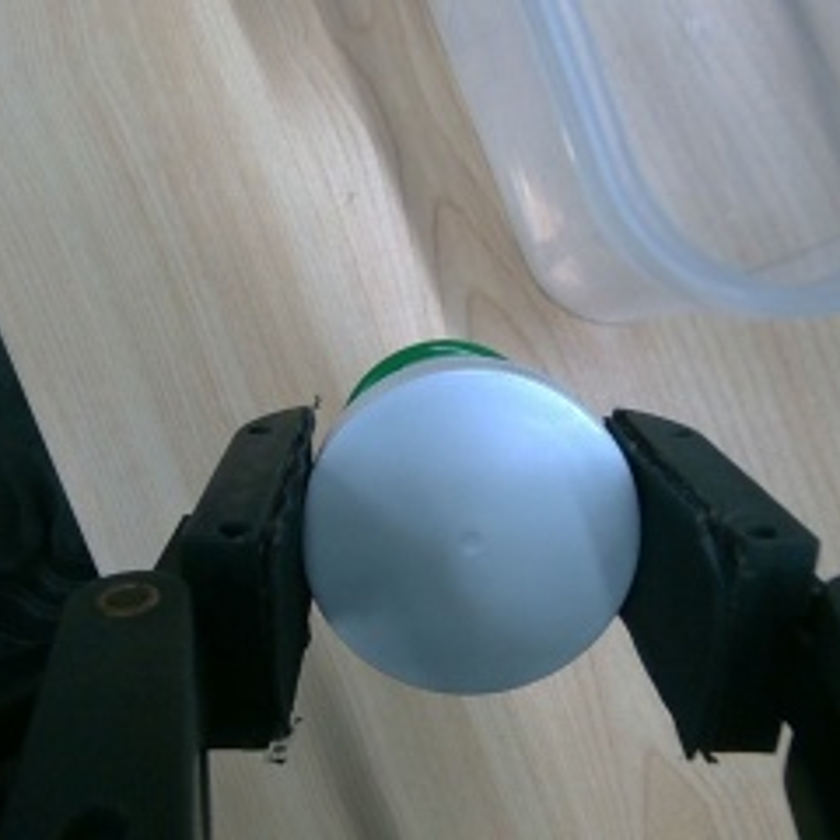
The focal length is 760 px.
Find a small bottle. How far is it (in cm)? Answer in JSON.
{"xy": [467, 533], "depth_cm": 8.6}
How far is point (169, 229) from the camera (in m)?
0.22
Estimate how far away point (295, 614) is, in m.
0.08
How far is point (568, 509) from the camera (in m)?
0.09
